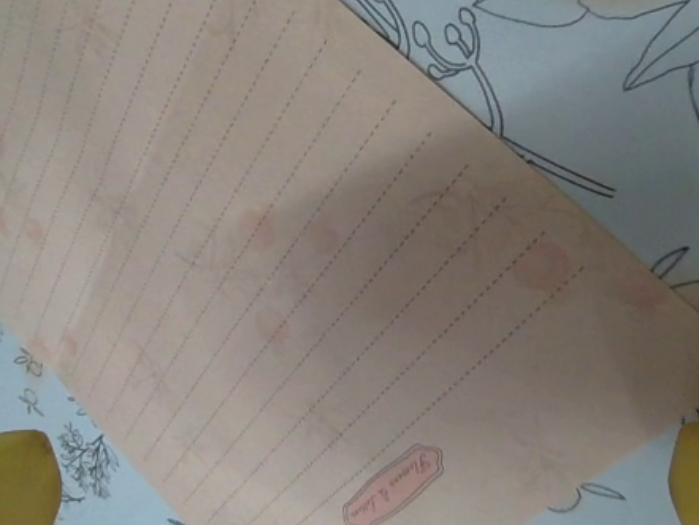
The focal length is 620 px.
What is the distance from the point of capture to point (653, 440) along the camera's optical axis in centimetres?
10.0

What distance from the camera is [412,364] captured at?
118 millimetres

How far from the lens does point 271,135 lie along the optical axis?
116 millimetres

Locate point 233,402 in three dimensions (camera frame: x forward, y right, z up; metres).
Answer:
(0.147, -0.027, -0.032)

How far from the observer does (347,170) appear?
0.11m

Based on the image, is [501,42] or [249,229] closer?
[501,42]

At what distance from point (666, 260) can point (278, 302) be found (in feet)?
0.24

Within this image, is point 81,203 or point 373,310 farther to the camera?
point 81,203

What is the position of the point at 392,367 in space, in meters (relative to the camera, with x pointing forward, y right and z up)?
(0.120, 0.008, -0.020)

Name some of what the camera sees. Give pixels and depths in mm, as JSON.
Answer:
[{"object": "letter", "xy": [275, 238], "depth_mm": 124}]

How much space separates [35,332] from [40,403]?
0.088 feet

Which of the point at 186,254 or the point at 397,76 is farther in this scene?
the point at 186,254

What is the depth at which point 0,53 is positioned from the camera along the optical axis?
0.15m

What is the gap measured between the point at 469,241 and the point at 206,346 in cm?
7.1

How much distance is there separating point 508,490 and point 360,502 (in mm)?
35

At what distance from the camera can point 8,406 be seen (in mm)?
204

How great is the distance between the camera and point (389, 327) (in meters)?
0.12

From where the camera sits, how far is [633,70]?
0.08 meters
